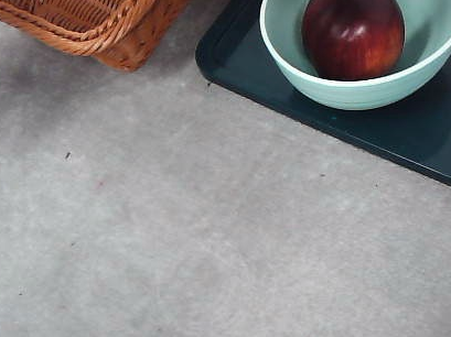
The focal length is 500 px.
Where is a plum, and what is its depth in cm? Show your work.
Location: (353, 28)
Edge pixels: (301, 29), (404, 29)
Span in the image = 404 - 301 = 103 px
Physical span: about 6.0 cm
Depth = focal length * physical span / span in the image = 500 * 6.0 / 103 = 29.1 cm
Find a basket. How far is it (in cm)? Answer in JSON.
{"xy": [82, 11], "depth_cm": 43.2}
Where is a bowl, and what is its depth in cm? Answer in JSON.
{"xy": [285, 39], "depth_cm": 32.0}
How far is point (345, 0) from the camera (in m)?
0.287
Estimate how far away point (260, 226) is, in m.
0.320
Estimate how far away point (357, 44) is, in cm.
28.7
